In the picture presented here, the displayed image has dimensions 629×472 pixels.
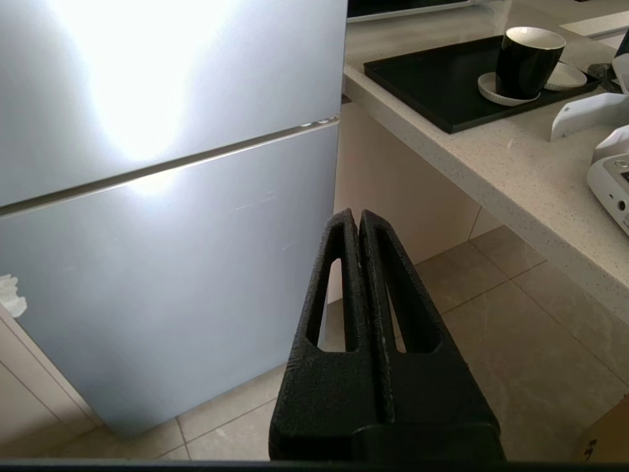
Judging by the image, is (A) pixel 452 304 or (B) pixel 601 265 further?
(A) pixel 452 304

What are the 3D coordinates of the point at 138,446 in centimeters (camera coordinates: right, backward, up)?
(-45.9, -110.9, -55.1)

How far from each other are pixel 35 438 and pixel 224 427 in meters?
0.452

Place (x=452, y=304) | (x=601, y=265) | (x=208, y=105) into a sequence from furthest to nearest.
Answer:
(x=452, y=304) → (x=208, y=105) → (x=601, y=265)

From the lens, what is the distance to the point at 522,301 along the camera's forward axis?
144.4cm

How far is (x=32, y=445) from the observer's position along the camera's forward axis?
3.436 ft

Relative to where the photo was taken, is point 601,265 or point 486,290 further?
point 486,290

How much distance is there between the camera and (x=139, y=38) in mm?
520

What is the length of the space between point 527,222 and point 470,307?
0.991 m

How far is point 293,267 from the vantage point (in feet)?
3.173

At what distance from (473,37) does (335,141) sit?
1.294 ft

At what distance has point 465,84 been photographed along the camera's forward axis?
73.6 cm

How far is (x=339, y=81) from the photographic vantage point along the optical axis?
0.707 m

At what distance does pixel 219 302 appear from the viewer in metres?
0.916

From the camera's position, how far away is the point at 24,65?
48.2cm

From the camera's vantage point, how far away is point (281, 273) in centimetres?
96.2

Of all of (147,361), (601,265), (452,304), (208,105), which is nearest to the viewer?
(601,265)

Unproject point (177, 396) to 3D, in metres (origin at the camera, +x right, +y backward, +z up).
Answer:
(-0.348, -1.080, -0.409)

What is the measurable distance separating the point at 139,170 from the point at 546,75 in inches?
25.09

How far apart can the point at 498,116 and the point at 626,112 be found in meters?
0.187

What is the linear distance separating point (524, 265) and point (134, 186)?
140.4 cm

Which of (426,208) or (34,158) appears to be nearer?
(34,158)

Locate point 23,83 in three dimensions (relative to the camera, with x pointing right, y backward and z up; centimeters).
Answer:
(-33.5, -49.1, 17.6)
